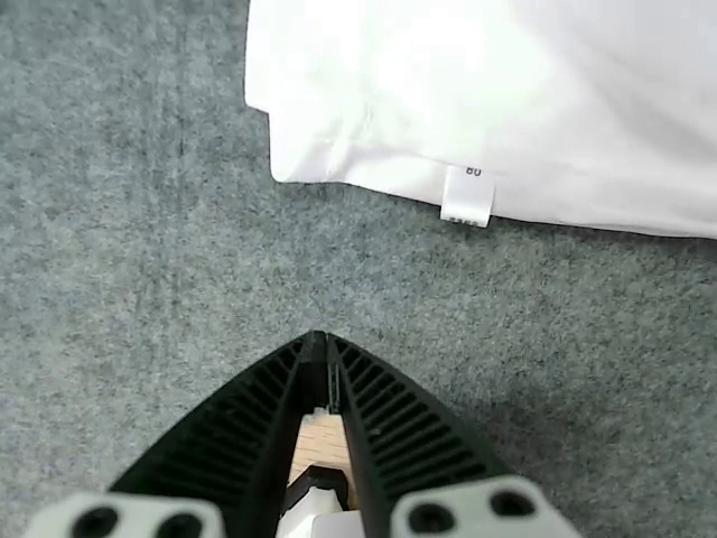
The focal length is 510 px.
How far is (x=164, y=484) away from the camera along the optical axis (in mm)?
81

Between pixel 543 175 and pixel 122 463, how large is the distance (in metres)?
0.189

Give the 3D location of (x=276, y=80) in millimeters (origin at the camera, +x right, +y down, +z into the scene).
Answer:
(-21, -56, 155)

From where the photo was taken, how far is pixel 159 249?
0.175 metres

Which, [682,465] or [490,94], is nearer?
[490,94]

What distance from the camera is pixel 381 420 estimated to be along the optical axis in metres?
0.097

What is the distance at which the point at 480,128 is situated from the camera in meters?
0.154

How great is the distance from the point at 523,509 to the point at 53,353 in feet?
0.577

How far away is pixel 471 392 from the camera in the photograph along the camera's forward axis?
0.190m

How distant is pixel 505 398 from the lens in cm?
19.0

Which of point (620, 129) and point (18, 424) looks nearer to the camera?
point (620, 129)

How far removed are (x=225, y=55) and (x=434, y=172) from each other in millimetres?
73

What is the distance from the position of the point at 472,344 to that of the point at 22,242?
0.527 ft

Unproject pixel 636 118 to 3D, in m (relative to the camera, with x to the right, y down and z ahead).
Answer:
(0.088, -0.044, 0.155)

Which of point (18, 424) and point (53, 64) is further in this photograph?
point (18, 424)

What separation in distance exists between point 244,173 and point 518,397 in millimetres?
128

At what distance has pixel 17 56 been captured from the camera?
0.513 feet

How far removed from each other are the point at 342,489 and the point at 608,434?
10.5 cm

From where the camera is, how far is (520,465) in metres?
0.199

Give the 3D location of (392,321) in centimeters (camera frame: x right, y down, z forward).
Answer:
(1.7, 2.0, 18.1)

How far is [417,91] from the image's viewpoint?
6.19 inches
